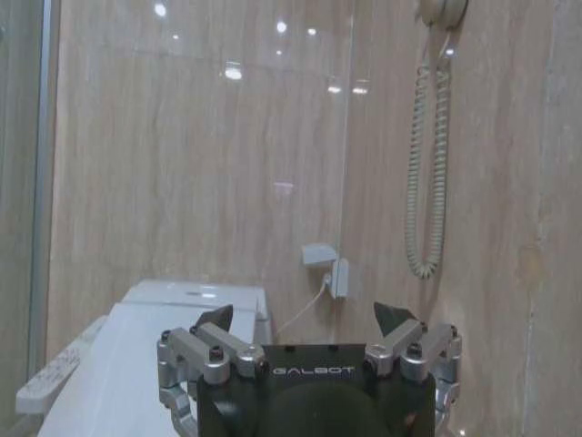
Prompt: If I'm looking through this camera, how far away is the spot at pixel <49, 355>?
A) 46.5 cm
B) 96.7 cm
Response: B

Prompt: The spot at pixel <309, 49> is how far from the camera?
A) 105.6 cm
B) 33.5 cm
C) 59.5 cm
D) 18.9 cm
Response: A

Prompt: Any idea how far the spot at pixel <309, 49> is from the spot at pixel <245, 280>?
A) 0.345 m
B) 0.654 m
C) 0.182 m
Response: B

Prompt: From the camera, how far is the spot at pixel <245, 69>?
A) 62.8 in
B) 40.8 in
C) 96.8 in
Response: B

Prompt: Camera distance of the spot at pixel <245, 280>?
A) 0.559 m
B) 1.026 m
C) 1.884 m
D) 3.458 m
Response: B

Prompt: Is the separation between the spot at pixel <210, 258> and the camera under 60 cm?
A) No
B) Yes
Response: A

